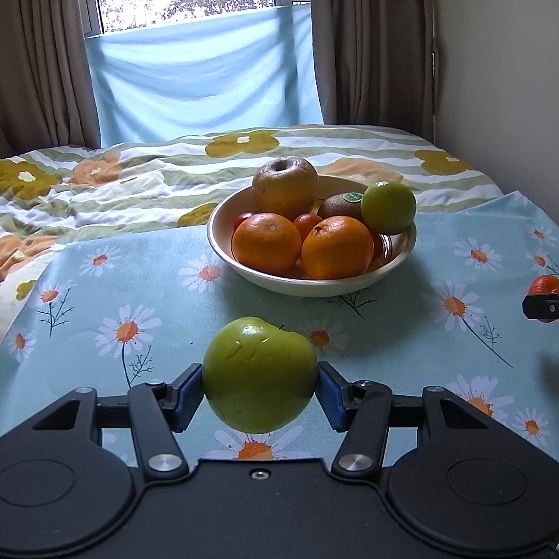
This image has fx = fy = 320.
Edge to edge, the green apple near (259, 370) spans 0.048 m.
Out of the kiwi near (347, 203) and the green apple near (259, 370), closest to the camera is the green apple.
In the real scene, the green apple near (259, 370) and the bowl near (220, 224) are separated by 0.219 m, point to point.
